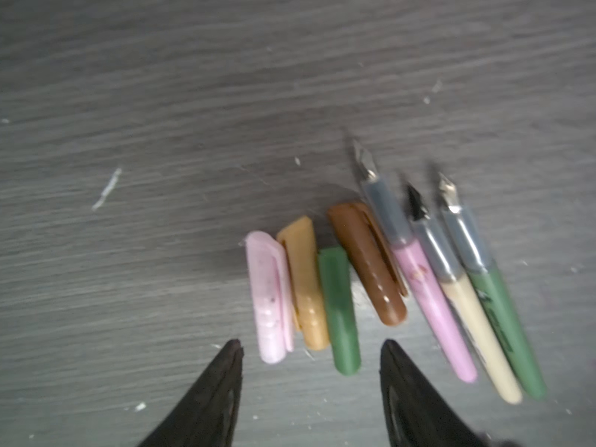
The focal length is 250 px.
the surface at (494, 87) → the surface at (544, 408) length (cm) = 16.5
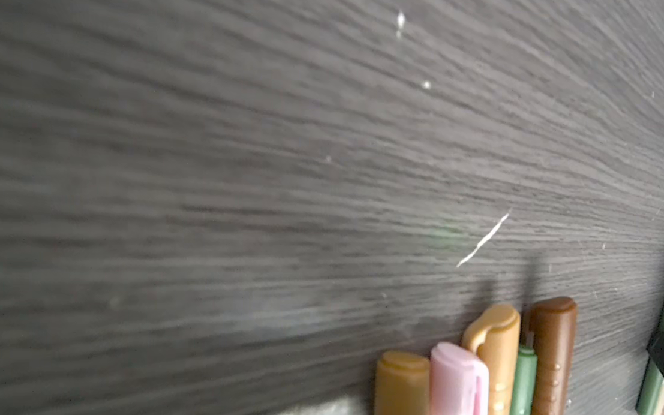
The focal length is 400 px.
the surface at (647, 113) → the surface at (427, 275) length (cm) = 13.2
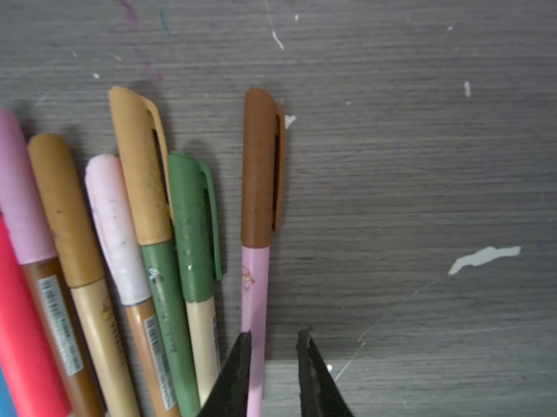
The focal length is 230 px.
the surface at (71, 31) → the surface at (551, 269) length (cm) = 23.3
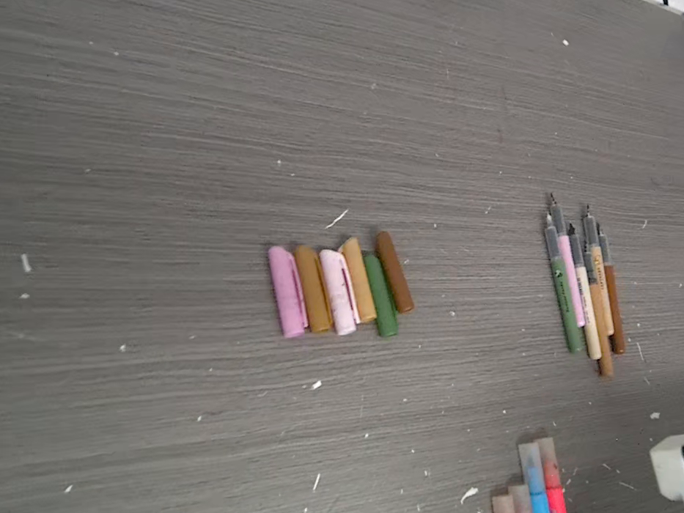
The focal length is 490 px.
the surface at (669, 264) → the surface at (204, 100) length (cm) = 47.2
